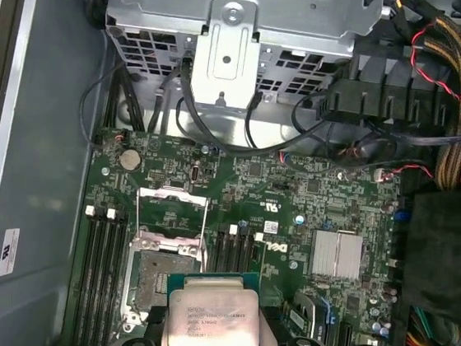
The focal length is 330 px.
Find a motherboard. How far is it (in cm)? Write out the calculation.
Position in the image: (174, 205)
Edges: (77, 237), (387, 276)
Span in pixels = √((387 - 77)² + (276 - 237)²) = 312 px
Real span ≈ 30.2 cm
Distance from the camera = focal length × real span / span in pixels = 330 × 30.2 / 312 = 31.9 cm
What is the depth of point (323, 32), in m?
0.246
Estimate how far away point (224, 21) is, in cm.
24.8
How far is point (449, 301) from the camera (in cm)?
23.6
